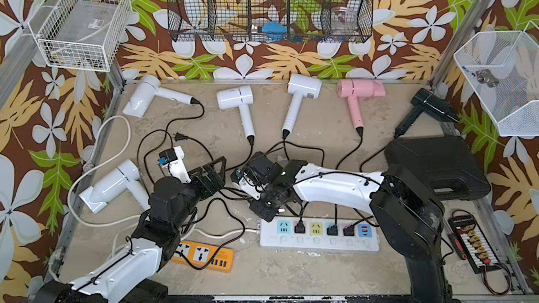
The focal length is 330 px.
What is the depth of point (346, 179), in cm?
58.2
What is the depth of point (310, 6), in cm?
98.8
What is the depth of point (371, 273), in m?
0.82
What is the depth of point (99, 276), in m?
0.49
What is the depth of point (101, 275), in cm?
49.5
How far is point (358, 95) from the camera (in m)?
1.14
